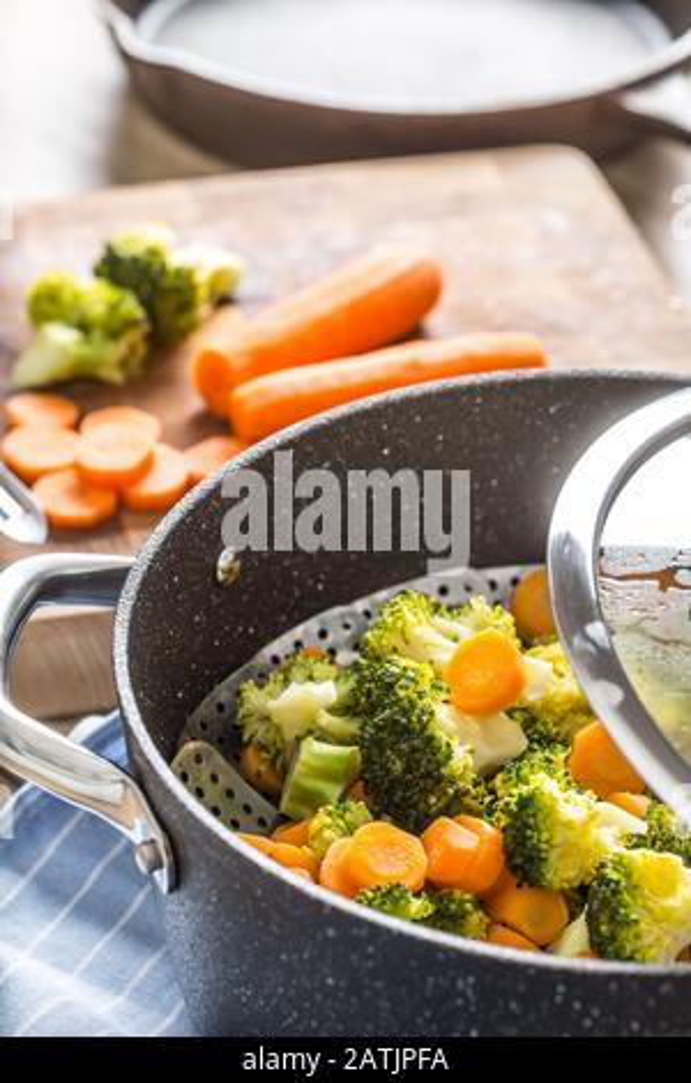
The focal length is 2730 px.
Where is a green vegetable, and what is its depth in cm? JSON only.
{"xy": [411, 747], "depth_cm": 86.1}
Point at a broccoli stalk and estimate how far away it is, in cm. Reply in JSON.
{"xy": [81, 332], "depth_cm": 115.1}
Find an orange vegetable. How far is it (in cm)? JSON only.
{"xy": [371, 379], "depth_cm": 112.9}
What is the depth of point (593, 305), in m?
1.20
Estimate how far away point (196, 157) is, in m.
1.36
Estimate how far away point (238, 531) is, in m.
0.90
